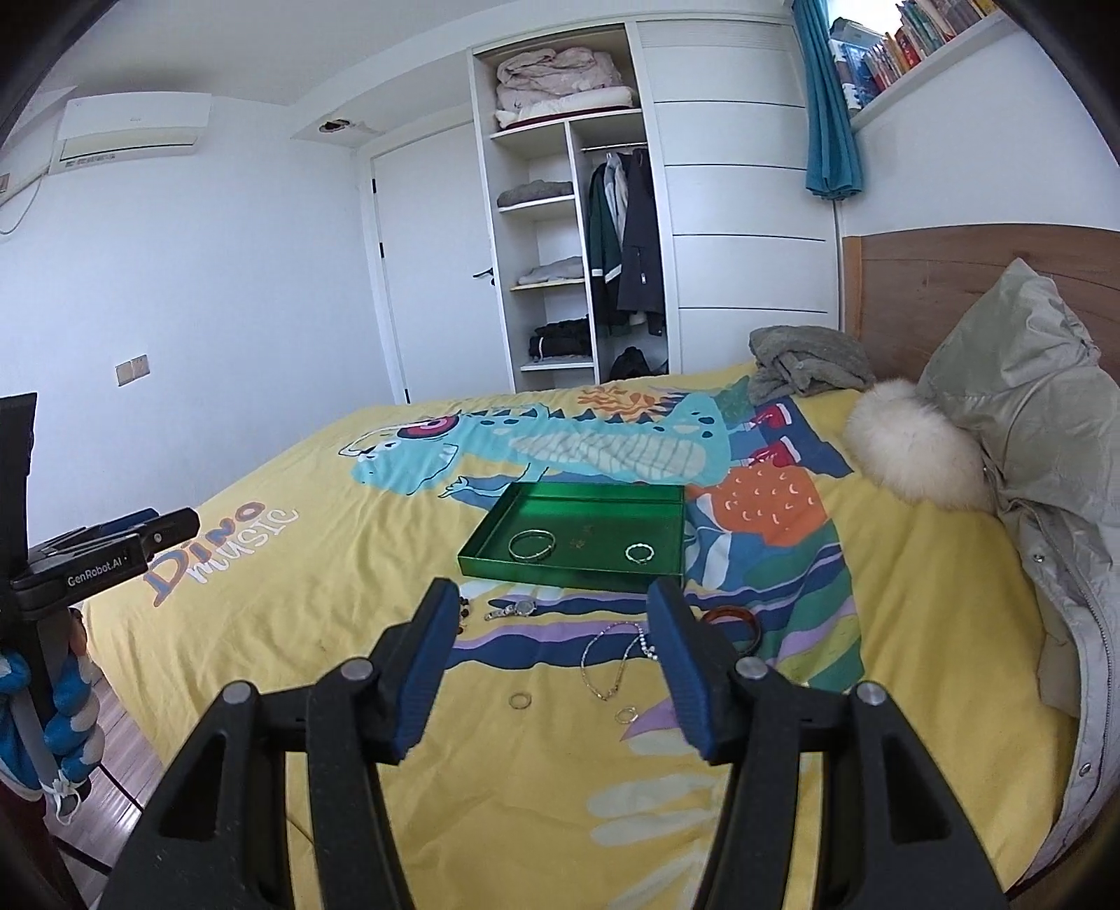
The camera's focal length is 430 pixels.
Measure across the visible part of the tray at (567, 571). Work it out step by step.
Actual size ≈ 31.2 cm
Opposite edges: (472, 534), (683, 538)
Apparent size = √((683 − 472)² + (538 − 534)²) = 211 px
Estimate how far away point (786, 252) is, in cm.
133.8
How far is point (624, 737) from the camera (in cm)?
33.4
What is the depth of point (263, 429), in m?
1.821
